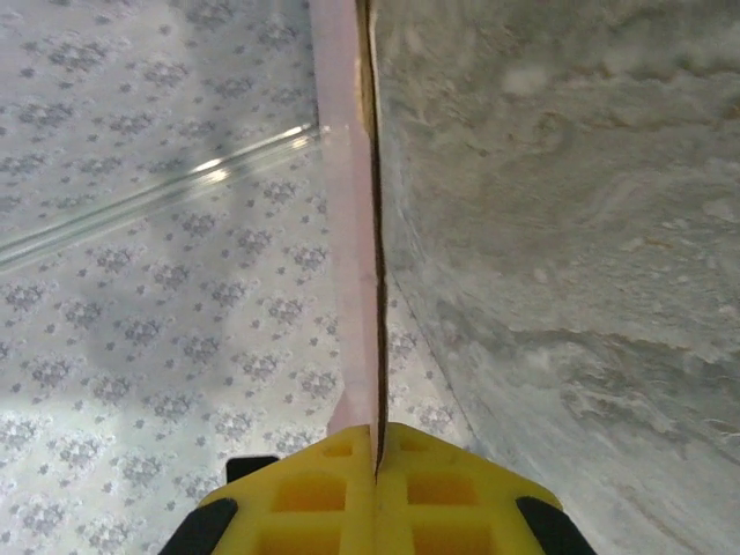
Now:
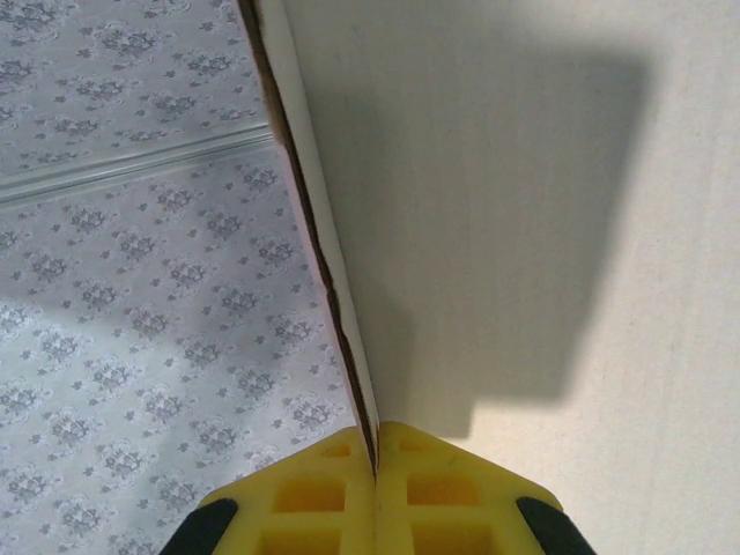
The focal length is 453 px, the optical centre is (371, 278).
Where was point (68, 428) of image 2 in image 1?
[41, 516]
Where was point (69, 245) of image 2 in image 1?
[8, 326]
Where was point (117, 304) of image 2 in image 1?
[72, 377]
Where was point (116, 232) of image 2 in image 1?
[58, 304]
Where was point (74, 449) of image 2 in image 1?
[52, 537]
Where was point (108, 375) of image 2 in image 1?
[75, 451]
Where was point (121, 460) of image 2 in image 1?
[107, 536]
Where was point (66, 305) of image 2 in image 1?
[16, 389]
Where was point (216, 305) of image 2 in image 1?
[178, 356]
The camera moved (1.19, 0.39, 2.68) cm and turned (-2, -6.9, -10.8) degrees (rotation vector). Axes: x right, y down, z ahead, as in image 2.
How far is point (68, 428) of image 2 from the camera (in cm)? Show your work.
Match in image 1: (41, 516)
Lens distortion: small
Corrected for the turn = (41, 516) rotated by (2, 6.9, 10.8) degrees = (89, 424)
Parallax in x = 89 - 68 = 21 px
Pixels from centre = 89 - 371 = -282 px
Depth = (focal length * move right - pixels from centre * move ahead) / parallax = (453 * 1.19 - (-282) * 2.68) / 21 = (539.07 - (-755.76)) / 21 = 1294.83 / 21 = 61.7 cm
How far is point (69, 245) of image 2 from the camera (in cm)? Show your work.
Match in image 1: (8, 326)
Lens distortion: small
Corrected for the turn = (8, 326) rotated by (2, 6.9, 10.8) degrees = (89, 249)
Parallax in x = 89 - 69 = 20 px
Pixels from centre = 89 - 371 = -282 px
Depth = (focal length * move right - pixels from centre * move ahead) / parallax = (453 * 1.19 - (-282) * 2.68) / 20 = (539.07 - (-755.76)) / 20 = 1294.83 / 20 = 64.7 cm
